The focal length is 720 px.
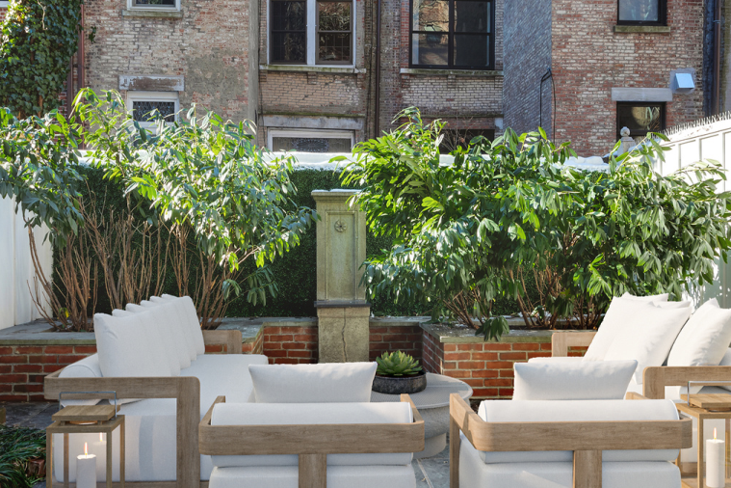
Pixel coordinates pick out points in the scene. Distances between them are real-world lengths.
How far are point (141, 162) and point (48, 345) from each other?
1.70m

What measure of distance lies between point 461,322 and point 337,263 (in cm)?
136

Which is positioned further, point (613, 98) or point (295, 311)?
point (613, 98)

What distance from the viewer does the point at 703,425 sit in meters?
3.98

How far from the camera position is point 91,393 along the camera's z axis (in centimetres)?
370

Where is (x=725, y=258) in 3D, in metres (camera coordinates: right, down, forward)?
(2.79, 0.11, 5.66)

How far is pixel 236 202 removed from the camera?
5.84m

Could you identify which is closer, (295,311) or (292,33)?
(295,311)

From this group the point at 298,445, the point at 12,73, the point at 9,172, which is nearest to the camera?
the point at 298,445

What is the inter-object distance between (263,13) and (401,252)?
8.20 meters

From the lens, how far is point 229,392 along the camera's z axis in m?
4.38

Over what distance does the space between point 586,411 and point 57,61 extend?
28.0 feet

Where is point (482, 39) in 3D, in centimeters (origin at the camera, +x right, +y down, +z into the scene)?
(210, -372, 1311)

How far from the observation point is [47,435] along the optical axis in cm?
355

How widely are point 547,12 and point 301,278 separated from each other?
6378 mm

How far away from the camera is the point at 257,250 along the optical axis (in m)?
6.07

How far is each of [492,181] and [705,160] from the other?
2.07 metres

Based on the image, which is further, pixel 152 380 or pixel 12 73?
pixel 12 73

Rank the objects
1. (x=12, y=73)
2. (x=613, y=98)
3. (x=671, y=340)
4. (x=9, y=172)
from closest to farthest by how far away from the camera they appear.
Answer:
1. (x=671, y=340)
2. (x=9, y=172)
3. (x=12, y=73)
4. (x=613, y=98)

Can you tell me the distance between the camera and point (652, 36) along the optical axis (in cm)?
1141

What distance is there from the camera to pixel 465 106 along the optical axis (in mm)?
13012

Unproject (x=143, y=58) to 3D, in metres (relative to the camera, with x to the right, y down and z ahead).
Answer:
(-3.46, -2.89, 11.07)

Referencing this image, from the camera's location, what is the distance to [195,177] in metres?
5.93
